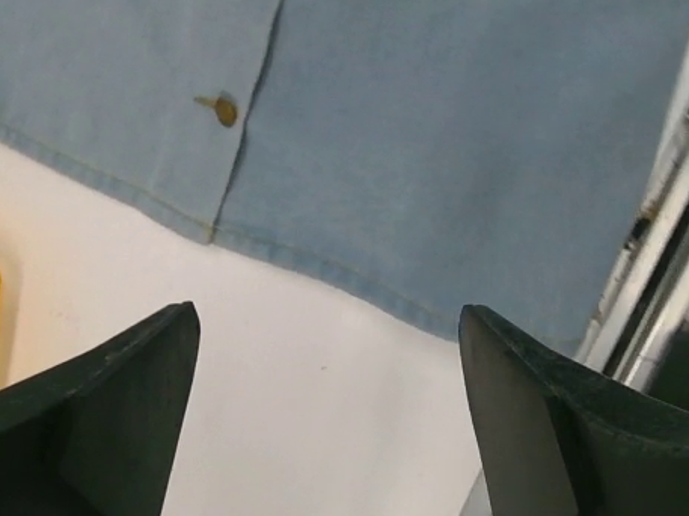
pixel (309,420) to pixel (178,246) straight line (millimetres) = 132
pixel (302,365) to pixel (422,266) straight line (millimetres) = 96
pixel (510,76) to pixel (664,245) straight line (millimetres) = 110
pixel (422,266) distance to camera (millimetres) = 316
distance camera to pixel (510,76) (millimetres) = 281
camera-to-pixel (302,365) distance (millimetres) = 352
